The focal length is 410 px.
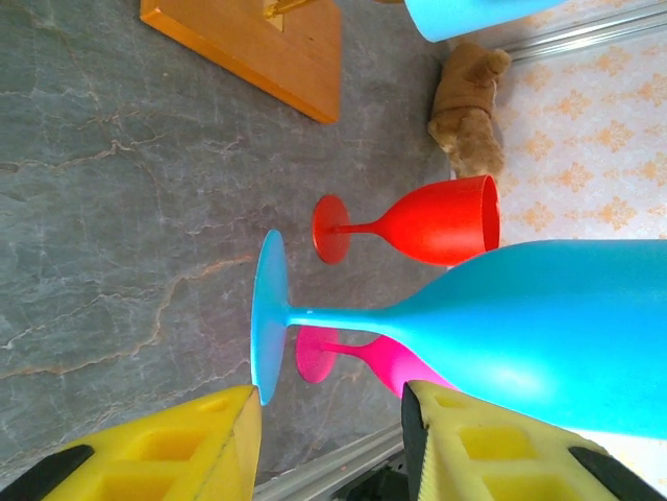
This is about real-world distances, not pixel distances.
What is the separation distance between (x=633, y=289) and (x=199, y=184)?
26.2 centimetres

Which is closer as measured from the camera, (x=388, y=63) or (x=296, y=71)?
(x=296, y=71)

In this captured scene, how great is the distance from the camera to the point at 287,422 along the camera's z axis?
0.38 meters

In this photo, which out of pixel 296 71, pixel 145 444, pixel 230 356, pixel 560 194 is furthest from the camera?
pixel 560 194

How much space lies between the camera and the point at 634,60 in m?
0.73

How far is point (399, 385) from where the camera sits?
0.34 meters

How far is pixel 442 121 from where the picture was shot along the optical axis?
0.69 metres

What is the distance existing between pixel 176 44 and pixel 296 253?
0.651ft

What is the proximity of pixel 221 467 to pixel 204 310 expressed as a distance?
24.8 centimetres

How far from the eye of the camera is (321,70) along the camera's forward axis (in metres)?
0.40

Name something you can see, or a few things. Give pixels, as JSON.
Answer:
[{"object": "red glass", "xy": [417, 225]}]

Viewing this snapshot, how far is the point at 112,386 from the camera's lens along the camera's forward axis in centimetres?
24.3

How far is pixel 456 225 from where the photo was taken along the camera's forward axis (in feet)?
1.10

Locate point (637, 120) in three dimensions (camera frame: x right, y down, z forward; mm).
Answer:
(545, -231, 717)

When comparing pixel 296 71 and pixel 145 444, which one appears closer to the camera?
pixel 145 444

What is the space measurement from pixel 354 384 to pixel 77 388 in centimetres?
32.7

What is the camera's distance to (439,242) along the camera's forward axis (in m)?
0.35

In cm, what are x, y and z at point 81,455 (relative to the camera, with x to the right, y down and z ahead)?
(-3.8, 3.2, 6.3)
